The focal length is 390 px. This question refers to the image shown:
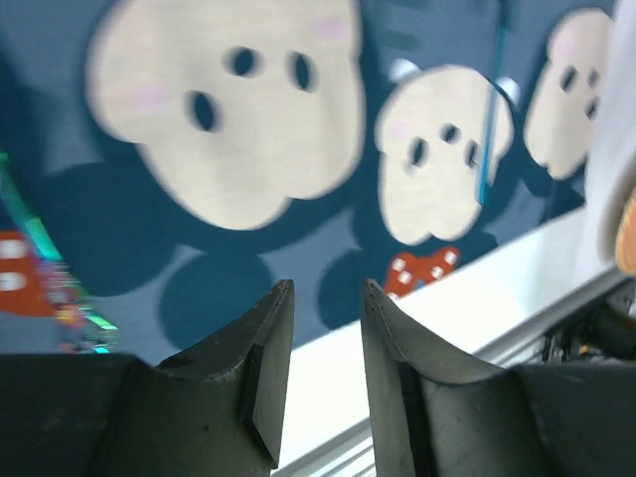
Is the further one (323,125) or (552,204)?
(552,204)

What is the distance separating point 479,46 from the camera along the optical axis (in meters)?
0.263

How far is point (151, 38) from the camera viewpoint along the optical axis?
0.169 meters

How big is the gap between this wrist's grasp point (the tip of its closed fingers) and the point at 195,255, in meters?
0.100

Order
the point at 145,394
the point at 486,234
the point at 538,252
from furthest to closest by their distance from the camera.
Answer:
the point at 538,252 → the point at 486,234 → the point at 145,394

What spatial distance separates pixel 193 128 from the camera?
191 mm

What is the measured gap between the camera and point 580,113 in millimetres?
351

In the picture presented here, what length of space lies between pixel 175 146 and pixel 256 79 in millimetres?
53

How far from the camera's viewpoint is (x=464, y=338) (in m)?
0.398

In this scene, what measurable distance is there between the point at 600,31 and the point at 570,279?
11.04 inches

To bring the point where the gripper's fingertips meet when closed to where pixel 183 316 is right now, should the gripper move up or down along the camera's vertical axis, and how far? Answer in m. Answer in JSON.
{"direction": "down", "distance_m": 0.026}

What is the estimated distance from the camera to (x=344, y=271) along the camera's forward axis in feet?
0.910

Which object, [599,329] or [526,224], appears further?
[599,329]

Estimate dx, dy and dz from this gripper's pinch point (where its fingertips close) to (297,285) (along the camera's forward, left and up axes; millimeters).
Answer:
(112, 18, -12)

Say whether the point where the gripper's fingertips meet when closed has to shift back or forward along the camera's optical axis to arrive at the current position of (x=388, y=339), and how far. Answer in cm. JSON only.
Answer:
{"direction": "back", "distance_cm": 6.1}

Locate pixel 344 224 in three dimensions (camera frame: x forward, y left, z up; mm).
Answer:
(262, -14, 10)

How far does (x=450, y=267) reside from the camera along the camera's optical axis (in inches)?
13.21

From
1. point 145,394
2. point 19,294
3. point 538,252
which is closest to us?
point 145,394

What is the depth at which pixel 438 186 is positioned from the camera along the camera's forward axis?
0.294 m

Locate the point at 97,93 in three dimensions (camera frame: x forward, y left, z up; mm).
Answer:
(167, 98, 63)

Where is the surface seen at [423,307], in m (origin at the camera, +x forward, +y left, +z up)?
(0.342, -0.089, -0.060)

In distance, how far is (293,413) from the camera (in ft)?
1.020

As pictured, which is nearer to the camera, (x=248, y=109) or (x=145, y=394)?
(x=145, y=394)

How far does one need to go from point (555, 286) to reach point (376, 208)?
0.314 metres

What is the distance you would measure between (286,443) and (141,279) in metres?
0.199

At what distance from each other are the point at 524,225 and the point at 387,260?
0.544 feet

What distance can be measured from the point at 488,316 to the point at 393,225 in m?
0.195
